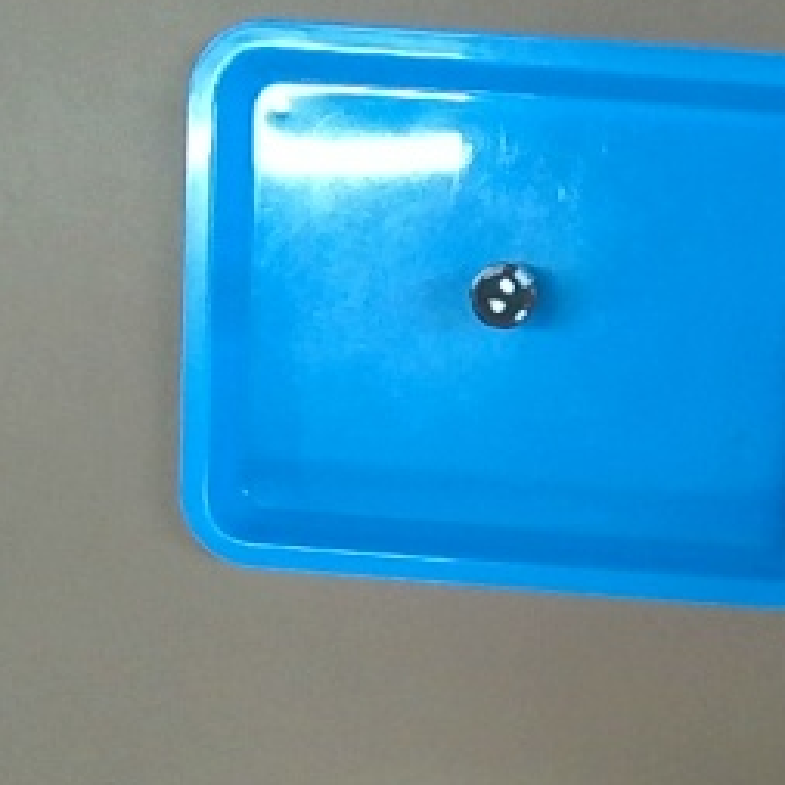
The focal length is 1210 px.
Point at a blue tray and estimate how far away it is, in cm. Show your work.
Position in the image: (535, 299)
Edges: (508, 583), (549, 42)
Span in pixels = √((549 - 508)² + (583 - 42)²) = 543 px
True span ≈ 26.0 cm
Depth = focal length × true span / span in pixels = 1210 × 26.0 / 543 = 57.9 cm
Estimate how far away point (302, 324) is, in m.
0.60
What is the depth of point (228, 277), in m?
0.59
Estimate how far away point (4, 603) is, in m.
0.63
